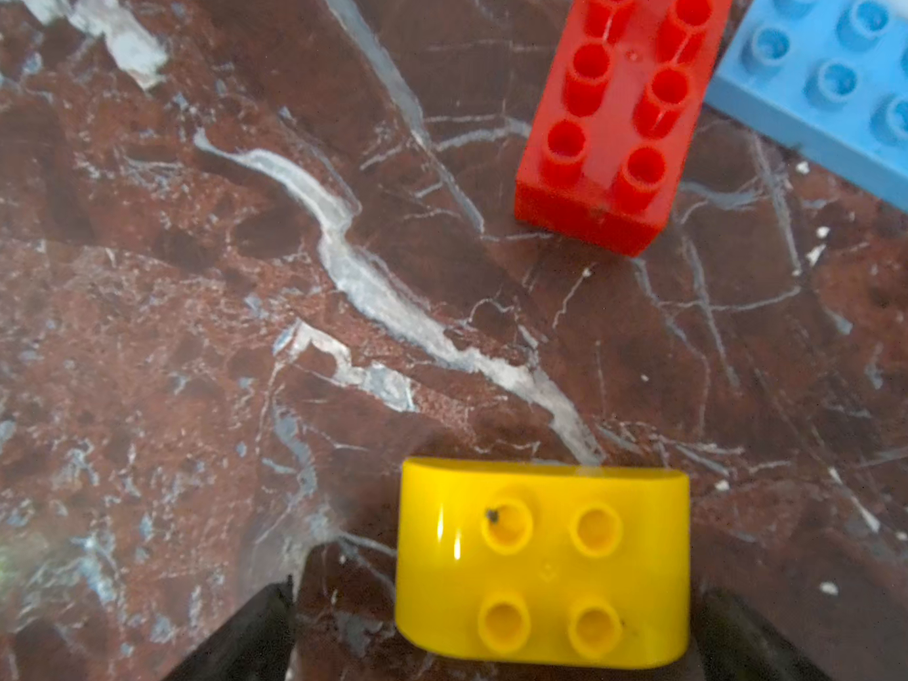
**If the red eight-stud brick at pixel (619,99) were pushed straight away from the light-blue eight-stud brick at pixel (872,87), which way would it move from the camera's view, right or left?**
Left.

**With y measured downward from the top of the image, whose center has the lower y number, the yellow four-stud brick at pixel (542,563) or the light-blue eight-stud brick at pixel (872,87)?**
The light-blue eight-stud brick.

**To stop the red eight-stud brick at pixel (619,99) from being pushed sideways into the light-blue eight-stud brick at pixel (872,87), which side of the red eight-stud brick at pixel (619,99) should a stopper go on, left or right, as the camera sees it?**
Right.

